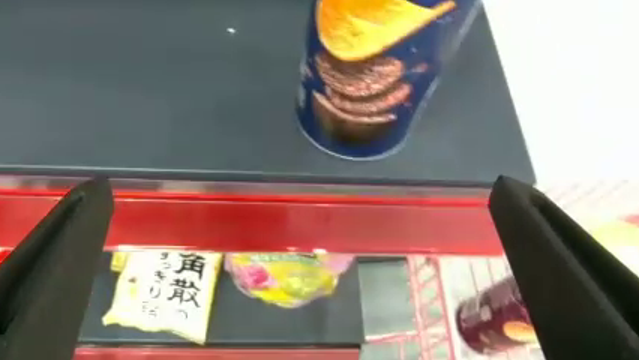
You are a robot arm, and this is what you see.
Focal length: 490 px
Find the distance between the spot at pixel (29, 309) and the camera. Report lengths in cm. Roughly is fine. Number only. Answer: 8
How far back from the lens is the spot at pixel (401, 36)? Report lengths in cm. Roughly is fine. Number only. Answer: 20
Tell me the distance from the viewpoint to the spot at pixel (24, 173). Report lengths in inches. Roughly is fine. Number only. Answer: 9
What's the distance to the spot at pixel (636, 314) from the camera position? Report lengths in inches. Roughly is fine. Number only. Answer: 4
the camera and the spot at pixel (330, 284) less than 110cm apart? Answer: Yes.
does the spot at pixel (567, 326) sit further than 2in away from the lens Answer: Yes.
